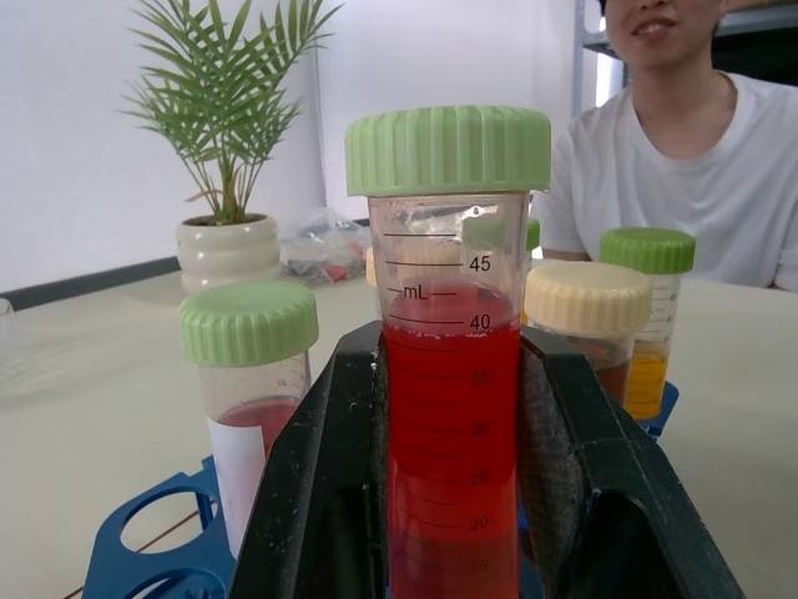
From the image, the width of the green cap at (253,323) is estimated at 3.3 cm.
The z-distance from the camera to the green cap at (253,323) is 11.7 cm.
